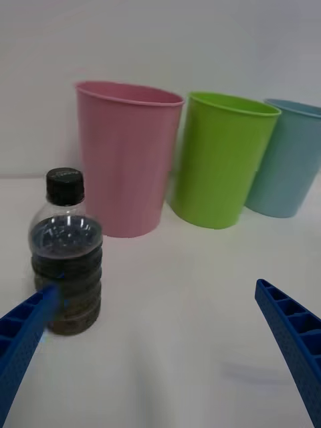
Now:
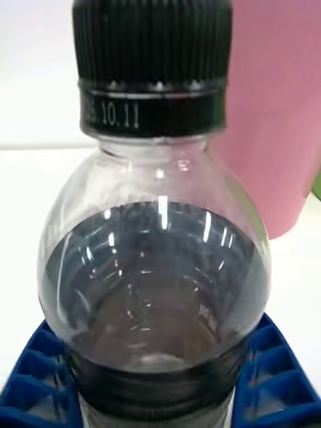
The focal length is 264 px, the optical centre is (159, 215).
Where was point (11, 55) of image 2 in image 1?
out of view
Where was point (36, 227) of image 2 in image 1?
out of view
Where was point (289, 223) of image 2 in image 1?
[151, 226]
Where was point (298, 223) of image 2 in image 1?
[159, 226]
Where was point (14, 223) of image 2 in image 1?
out of view
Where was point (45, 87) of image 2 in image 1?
out of view
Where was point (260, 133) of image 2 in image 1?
[125, 179]
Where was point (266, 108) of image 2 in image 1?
[126, 168]
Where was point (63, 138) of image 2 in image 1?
out of view
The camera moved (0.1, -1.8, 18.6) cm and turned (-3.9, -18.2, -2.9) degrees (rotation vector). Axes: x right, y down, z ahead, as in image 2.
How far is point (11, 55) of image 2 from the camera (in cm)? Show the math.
Same point in image 1: out of view, so can't triangulate
Depth by eye ≈ 36.8 cm
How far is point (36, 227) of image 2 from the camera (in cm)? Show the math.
Same point in image 1: out of view, so can't triangulate
Depth by eye ≈ 28.2 cm
